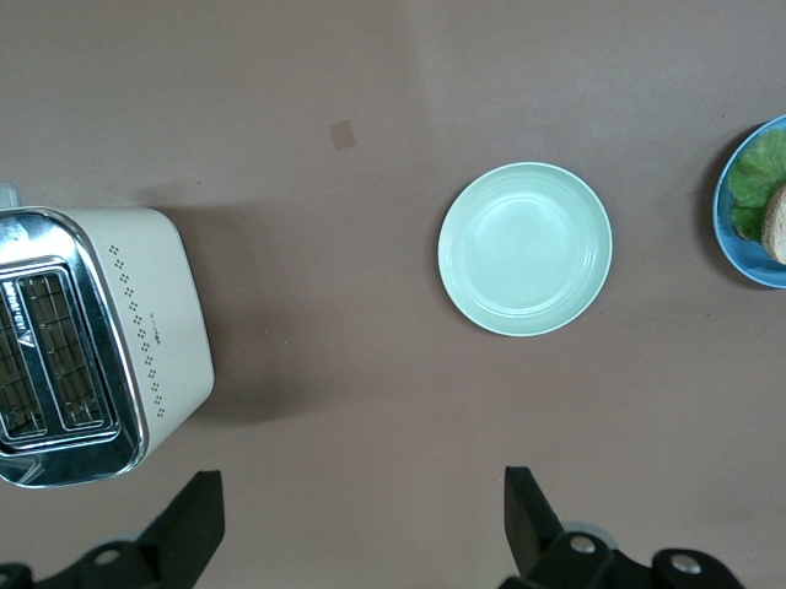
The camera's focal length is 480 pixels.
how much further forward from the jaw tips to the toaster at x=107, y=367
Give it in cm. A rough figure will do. About 25 centimeters.
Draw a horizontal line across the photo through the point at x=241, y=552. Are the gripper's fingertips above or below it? Above.
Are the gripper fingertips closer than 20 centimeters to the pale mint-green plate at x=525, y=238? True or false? False.
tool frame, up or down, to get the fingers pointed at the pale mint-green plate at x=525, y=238 Up.
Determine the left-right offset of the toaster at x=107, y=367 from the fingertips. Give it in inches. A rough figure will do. 10 inches to the left.
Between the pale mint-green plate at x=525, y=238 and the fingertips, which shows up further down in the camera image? The fingertips.
